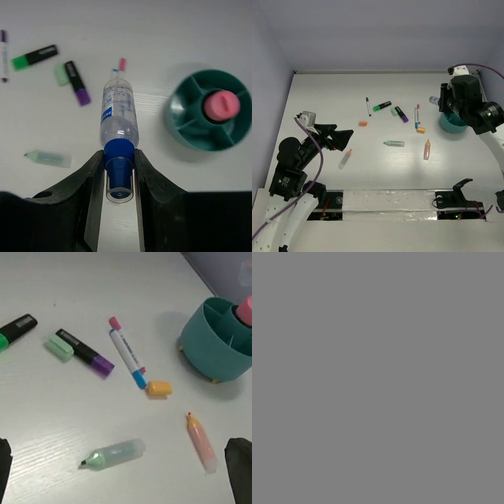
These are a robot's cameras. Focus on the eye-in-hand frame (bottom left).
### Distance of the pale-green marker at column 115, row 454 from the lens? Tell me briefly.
Maybe 486 mm.

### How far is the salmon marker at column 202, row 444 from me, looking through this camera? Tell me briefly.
573 mm or so.

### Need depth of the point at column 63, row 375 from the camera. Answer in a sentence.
The camera is 538 mm from the point at column 63, row 375.

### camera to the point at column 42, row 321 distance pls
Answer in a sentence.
I'd estimate 586 mm.

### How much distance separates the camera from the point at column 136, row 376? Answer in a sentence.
I'd say 604 mm.

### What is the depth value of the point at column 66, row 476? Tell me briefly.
Roughly 443 mm from the viewpoint.

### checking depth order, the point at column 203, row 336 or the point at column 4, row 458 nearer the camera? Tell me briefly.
The point at column 4, row 458.

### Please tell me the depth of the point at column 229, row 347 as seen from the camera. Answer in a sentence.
The point at column 229, row 347 sits about 612 mm away.

